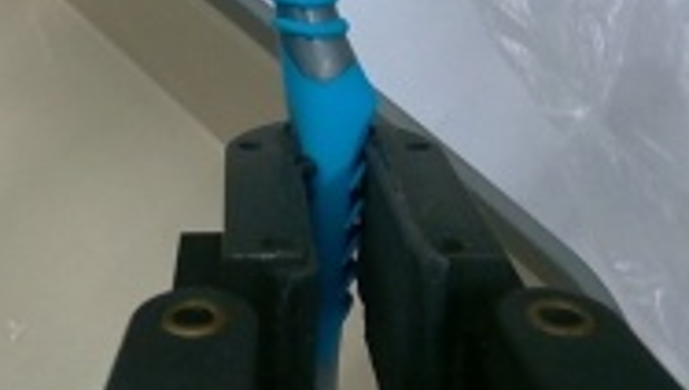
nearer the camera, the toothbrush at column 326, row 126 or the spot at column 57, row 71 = the toothbrush at column 326, row 126
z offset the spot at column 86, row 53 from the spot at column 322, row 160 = 0.179 m
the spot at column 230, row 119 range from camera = 0.239 m
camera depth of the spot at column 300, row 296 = 0.077 m
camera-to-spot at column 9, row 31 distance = 0.272 m
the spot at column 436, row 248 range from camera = 0.081 m
